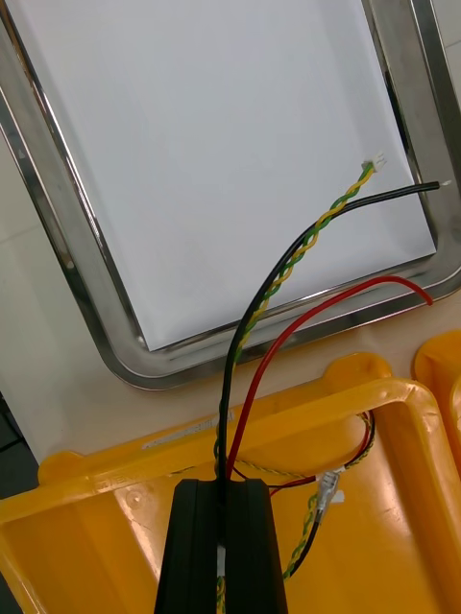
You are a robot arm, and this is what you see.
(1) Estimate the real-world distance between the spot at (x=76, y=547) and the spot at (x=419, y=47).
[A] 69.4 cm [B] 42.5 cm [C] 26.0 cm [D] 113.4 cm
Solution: B
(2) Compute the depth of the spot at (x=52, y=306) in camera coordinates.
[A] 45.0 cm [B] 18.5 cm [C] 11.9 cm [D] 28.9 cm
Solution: D
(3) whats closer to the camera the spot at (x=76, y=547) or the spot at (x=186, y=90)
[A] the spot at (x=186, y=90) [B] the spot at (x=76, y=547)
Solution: A
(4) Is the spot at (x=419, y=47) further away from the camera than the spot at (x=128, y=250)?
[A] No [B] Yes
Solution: A
